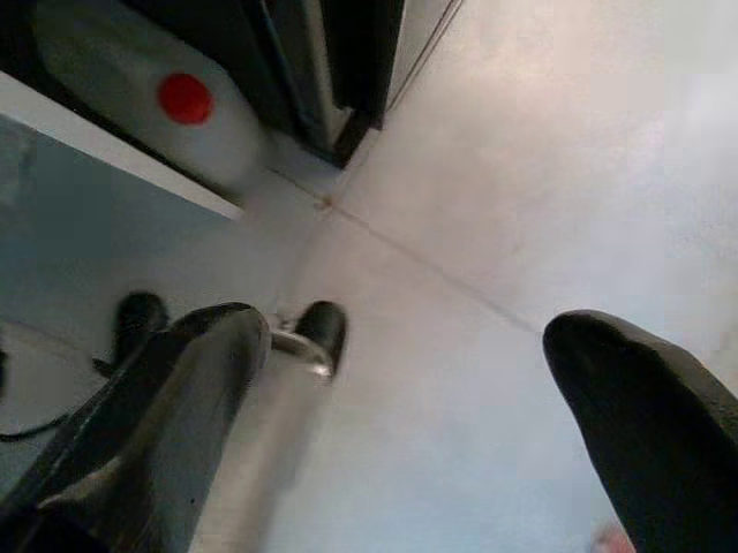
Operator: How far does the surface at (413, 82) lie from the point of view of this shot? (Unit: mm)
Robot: Estimated at 642 mm.
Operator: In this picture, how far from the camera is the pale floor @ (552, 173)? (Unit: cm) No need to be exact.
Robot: Close to 64 cm.
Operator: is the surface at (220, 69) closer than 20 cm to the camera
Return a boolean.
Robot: False
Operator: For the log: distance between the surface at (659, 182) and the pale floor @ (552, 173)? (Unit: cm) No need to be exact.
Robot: 15 cm or so.
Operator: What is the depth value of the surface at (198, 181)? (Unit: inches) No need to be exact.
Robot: Maybe 20 in.
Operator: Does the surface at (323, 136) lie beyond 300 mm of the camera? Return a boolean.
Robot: True
